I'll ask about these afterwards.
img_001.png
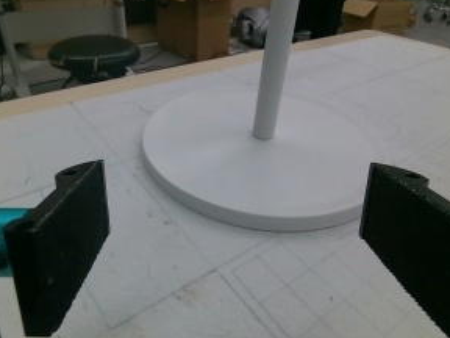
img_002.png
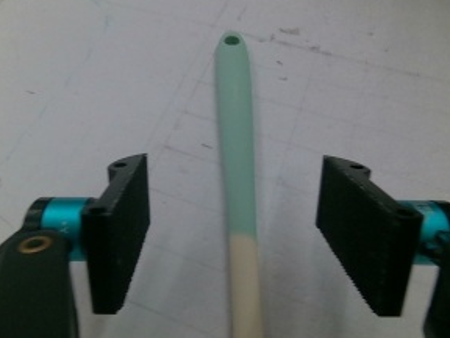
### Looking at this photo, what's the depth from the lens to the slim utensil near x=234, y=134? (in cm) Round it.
~14 cm

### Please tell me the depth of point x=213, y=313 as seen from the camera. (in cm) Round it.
~11 cm

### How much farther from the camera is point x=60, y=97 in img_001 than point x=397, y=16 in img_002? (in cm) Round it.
17 cm

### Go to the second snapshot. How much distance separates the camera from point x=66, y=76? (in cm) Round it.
~16 cm

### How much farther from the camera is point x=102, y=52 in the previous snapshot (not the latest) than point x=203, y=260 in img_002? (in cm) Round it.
99 cm

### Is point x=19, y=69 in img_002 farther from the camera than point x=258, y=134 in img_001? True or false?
false

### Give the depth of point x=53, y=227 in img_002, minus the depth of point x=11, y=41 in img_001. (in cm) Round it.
-151 cm

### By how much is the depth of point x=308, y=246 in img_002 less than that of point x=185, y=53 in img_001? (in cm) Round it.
228 cm

